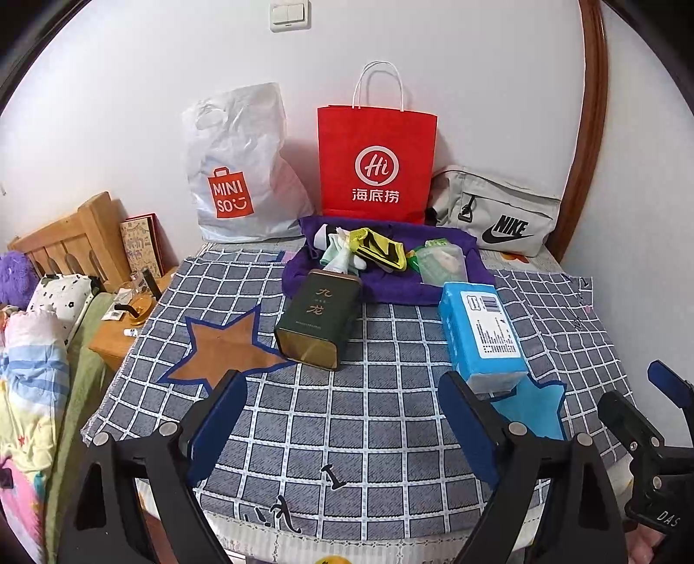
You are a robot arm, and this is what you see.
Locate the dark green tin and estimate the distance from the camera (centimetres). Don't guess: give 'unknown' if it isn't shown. [318, 317], 31.3 centimetres
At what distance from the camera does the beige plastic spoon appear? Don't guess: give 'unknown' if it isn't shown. unknown
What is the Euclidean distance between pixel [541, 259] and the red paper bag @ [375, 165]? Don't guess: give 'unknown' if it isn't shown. Roughly 49.1 centimetres
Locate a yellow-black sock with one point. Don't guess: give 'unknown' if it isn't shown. [383, 252]
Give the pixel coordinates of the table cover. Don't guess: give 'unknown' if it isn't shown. [347, 434]
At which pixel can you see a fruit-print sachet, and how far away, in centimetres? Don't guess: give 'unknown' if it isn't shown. unknown
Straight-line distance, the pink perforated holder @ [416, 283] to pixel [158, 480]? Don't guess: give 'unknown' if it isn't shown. unknown
